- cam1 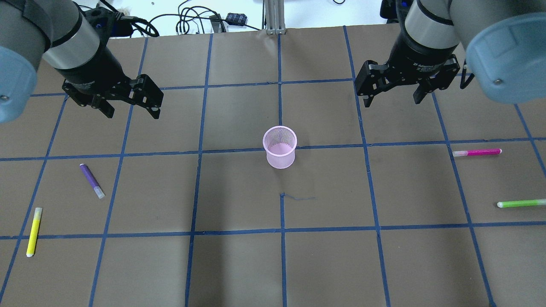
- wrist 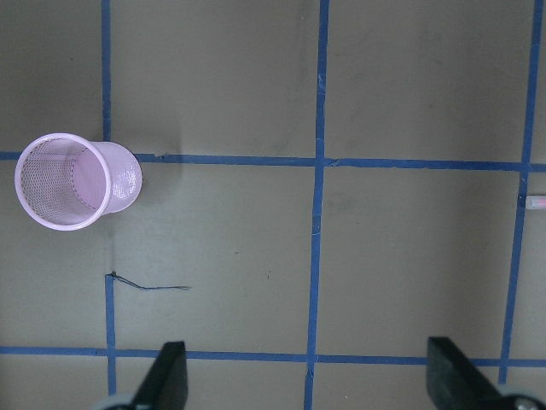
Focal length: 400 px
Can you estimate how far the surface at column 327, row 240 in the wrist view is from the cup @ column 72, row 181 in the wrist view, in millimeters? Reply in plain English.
It comes to 304 mm.
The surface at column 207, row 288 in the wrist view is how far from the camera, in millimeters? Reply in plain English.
Its depth is about 479 mm.
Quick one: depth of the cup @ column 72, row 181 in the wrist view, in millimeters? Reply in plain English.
The cup @ column 72, row 181 in the wrist view sits about 457 mm away.
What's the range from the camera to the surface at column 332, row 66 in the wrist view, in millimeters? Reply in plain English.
It's roughly 448 mm from the lens.
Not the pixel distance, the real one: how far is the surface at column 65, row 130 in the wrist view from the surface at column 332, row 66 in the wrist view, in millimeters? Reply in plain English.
About 314 mm.
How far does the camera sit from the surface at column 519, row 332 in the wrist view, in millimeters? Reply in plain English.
Maybe 483 mm.
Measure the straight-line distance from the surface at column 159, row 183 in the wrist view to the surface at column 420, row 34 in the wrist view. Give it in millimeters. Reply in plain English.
approx 342 mm
